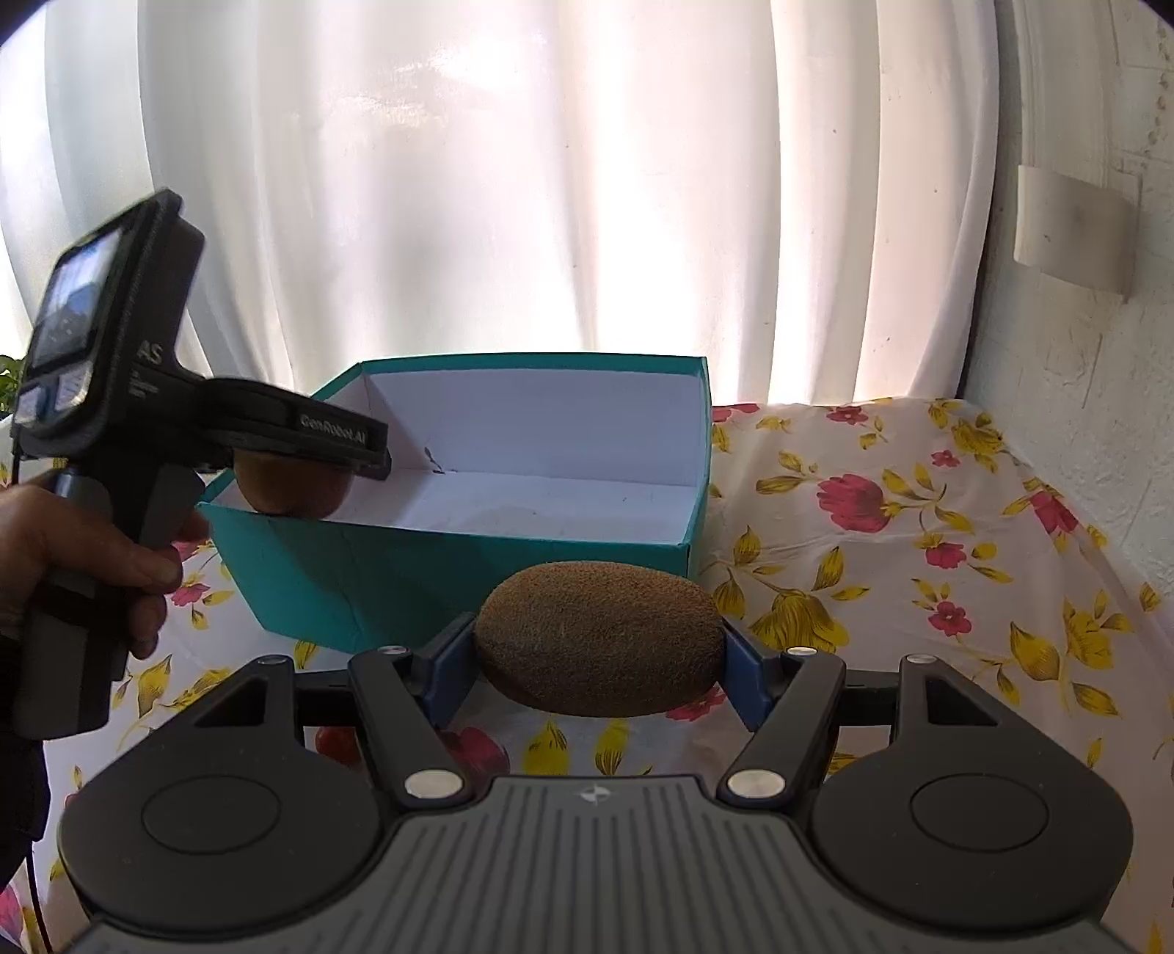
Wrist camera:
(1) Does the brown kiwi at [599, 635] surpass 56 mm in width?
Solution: no
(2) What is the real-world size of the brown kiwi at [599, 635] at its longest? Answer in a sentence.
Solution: Measured along its longest side, the brown kiwi at [599, 635] is about 56 mm.
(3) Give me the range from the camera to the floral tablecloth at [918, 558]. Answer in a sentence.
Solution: Relative to the camera, the floral tablecloth at [918, 558] sits at a depth of 338 mm.
